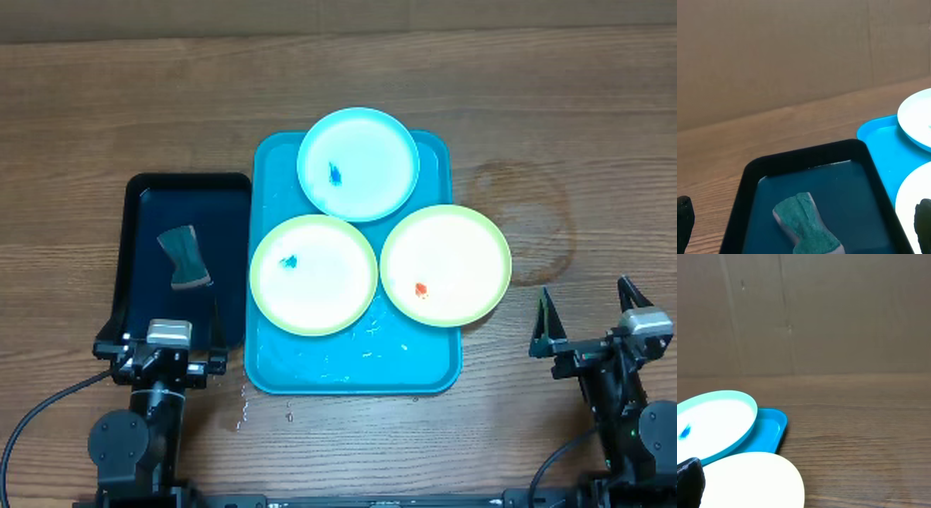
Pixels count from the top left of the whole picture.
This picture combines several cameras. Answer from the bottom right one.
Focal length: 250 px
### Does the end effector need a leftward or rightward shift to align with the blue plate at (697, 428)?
Left

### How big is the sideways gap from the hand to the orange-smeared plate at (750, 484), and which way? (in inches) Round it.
4 inches left

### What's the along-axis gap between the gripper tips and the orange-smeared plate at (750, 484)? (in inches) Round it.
Roughly 6 inches

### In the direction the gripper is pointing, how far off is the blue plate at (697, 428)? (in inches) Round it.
Roughly 12 inches

